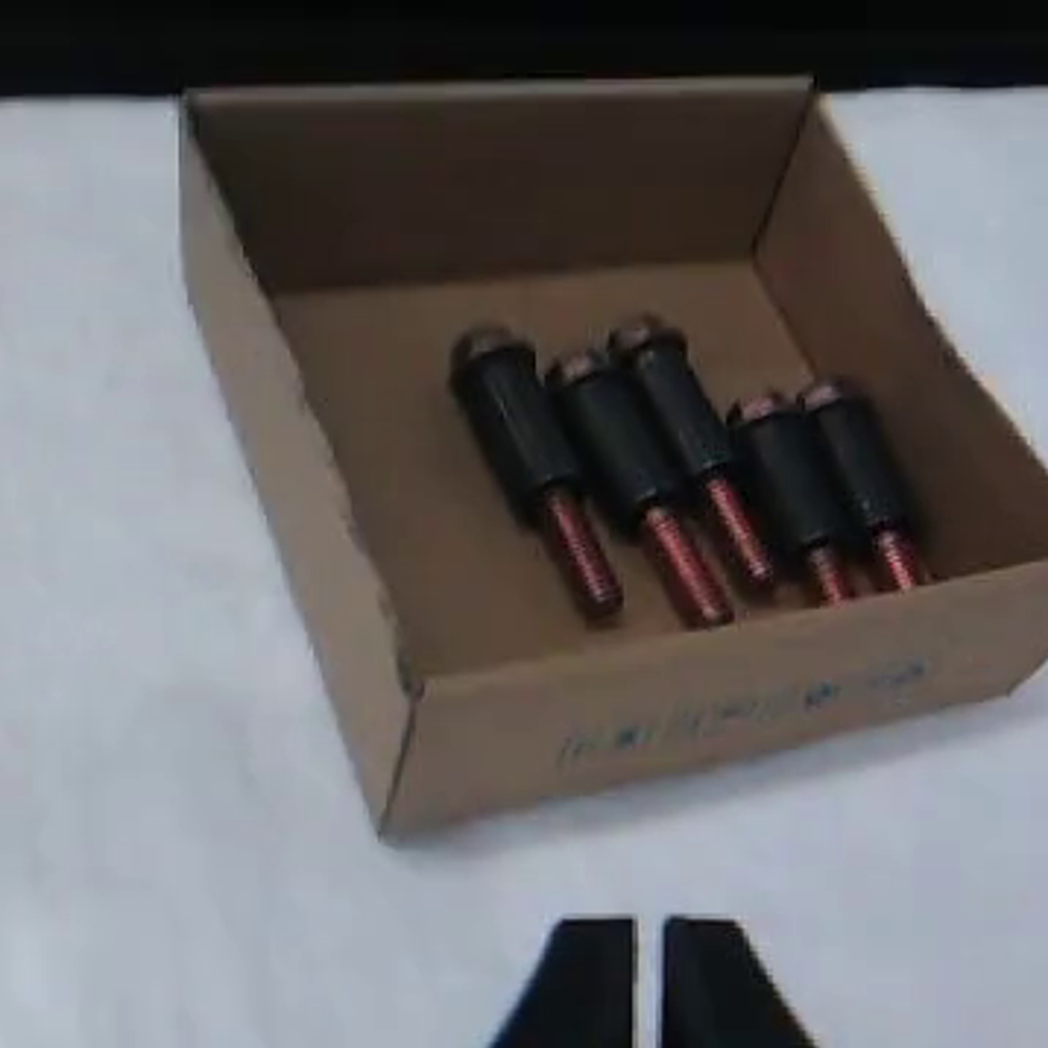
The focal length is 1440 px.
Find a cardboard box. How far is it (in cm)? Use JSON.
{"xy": [361, 221], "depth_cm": 36.4}
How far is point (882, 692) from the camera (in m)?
0.331
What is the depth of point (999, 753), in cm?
36.8
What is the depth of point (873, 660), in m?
0.314
